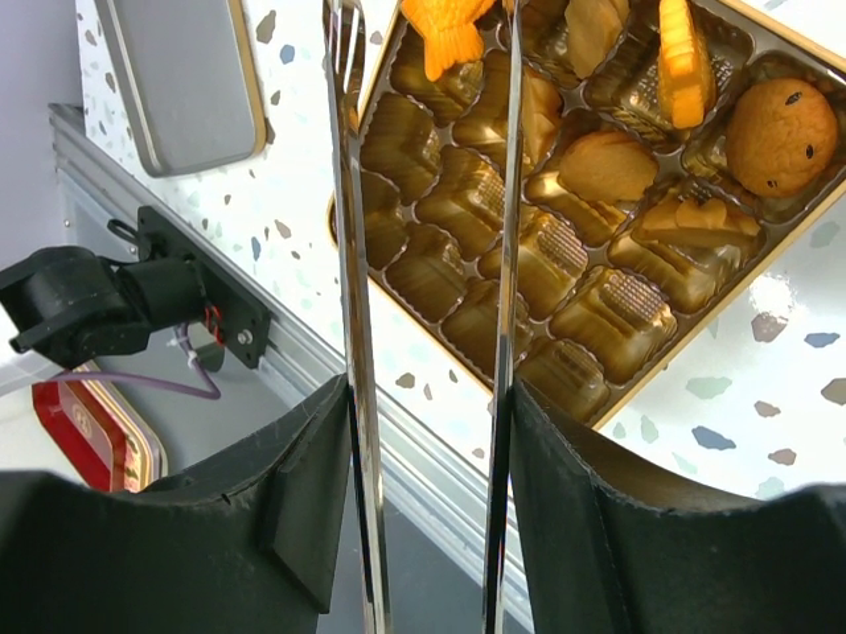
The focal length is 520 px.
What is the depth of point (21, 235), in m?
0.621
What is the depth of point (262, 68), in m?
0.363
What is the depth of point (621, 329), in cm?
25.4
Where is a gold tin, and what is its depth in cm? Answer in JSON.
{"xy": [612, 304], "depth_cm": 25.5}
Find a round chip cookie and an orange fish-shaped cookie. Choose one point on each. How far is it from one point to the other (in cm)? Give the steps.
Round chip cookie: pixel (783, 126), depth ≈ 17.6 cm
Orange fish-shaped cookie: pixel (444, 25), depth ≈ 20.7 cm
Difference in the image plane ≈ 12.6 cm
Depth difference = 20.7 - 17.6 = 3.1 cm
Straight-line distance = sqrt(difference in the image plane^2 + depth difference^2) = sqrt(12.6^2 + 3.1^2) = 13.0 cm
